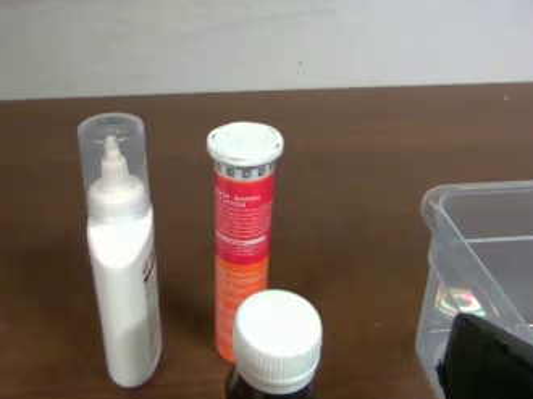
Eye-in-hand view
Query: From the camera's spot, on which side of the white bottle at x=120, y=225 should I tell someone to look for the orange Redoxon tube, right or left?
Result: Right.
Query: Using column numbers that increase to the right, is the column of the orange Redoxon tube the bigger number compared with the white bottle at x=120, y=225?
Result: Yes.
